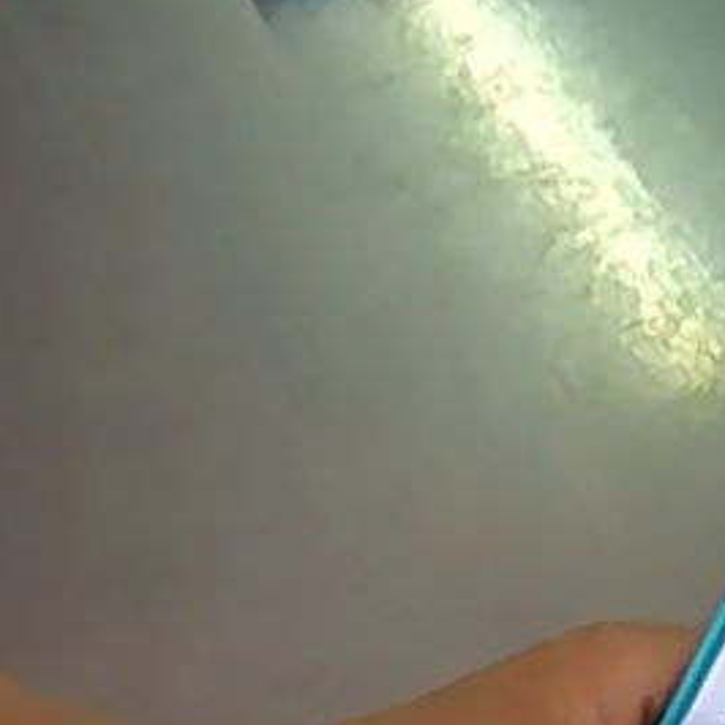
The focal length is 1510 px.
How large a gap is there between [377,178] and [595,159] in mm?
55

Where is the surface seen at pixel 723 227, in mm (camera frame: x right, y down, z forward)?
(87, -32, 360)

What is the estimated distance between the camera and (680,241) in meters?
0.361

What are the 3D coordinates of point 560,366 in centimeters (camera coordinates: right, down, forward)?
(4.5, 0.1, 34.7)

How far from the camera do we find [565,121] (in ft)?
1.250

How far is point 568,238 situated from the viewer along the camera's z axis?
0.363 metres

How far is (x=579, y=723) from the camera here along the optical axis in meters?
0.247

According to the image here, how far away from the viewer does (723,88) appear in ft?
1.240

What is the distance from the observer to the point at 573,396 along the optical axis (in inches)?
13.60

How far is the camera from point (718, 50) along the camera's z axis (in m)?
0.383

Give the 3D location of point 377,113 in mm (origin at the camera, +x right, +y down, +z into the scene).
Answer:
(4, -64, 383)

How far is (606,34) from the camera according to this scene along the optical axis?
0.390 m

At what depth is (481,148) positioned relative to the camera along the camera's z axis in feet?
1.246
